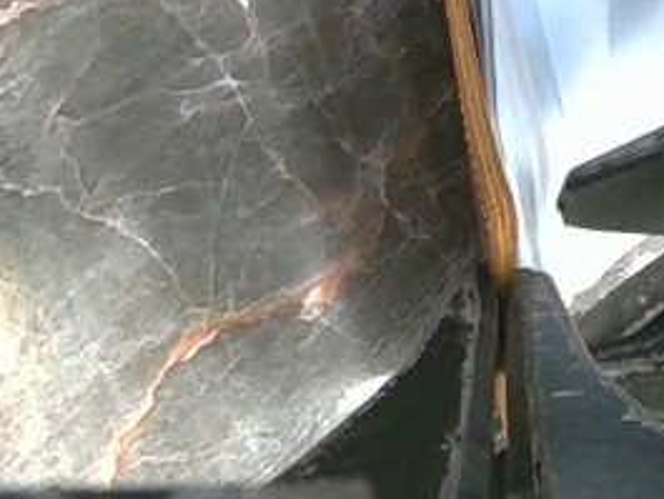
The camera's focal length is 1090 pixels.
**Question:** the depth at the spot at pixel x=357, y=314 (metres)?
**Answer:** 0.216 metres

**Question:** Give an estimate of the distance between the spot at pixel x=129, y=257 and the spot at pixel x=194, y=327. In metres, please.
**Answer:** 0.019 metres

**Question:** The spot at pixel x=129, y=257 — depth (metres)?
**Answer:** 0.181 metres

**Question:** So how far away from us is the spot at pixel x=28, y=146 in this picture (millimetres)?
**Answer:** 166 millimetres

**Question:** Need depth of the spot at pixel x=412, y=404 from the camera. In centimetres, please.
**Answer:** 9.7 centimetres

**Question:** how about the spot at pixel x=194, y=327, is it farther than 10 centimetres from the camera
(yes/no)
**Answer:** yes

